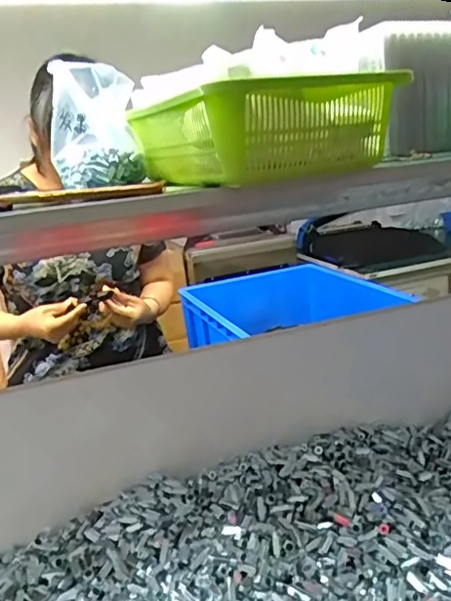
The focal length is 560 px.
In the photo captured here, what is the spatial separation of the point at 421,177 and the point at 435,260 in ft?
6.178

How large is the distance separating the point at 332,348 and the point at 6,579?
538 millimetres

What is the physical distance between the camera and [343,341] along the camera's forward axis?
0.877 meters

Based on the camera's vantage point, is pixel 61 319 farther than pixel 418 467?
Yes

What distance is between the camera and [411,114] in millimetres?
694

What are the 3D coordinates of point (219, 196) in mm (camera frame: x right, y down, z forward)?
(-6, -101, 547)

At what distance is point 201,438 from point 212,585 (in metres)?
0.313

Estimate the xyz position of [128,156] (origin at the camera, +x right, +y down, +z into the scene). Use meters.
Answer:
(-0.113, -0.167, 0.654)

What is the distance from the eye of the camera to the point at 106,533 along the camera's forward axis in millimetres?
664

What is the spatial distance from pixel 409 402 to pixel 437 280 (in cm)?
168.0

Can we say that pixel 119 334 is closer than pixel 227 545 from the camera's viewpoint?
No

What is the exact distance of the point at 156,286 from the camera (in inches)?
54.19

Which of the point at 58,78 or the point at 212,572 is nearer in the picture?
the point at 212,572

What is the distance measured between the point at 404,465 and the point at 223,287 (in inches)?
29.59

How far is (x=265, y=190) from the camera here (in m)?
0.546

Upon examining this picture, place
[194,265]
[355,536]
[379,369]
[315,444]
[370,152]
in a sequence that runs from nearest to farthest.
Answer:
[370,152]
[355,536]
[315,444]
[379,369]
[194,265]

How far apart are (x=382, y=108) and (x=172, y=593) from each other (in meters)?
0.504

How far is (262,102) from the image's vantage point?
19.02 inches

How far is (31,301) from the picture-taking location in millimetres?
1200

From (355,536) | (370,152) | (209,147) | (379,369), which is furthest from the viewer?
(379,369)

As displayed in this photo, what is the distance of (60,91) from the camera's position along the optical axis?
2.133 ft

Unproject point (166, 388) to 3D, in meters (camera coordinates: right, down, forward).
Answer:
(-0.083, 0.124, 0.799)

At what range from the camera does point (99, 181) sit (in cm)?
63.7
